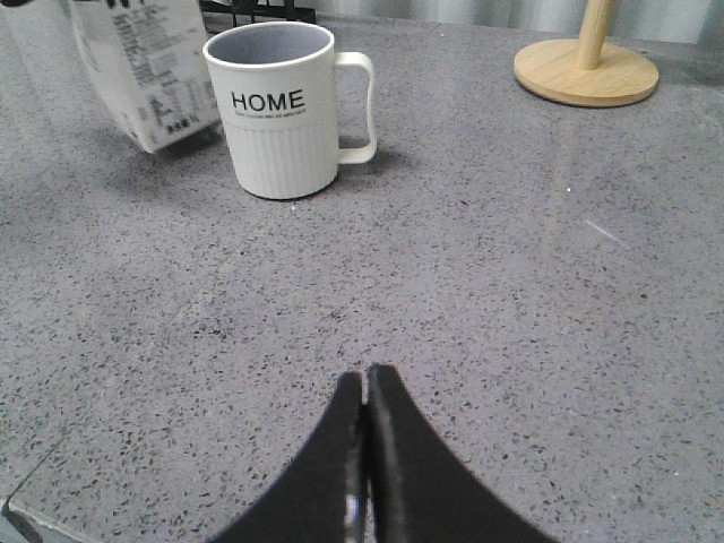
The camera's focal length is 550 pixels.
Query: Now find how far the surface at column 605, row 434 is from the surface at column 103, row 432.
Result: Approximately 21.6 centimetres.
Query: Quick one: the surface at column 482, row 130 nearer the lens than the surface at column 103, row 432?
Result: No.
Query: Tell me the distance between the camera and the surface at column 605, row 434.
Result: Approximately 23.4 centimetres.
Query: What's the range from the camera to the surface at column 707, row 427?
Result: Approximately 23.5 centimetres.
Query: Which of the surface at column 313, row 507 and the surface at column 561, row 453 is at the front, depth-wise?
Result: The surface at column 313, row 507.
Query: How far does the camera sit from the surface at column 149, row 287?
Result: Approximately 32.0 centimetres.
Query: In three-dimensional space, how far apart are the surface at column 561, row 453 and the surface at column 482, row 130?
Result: Approximately 29.0 centimetres.
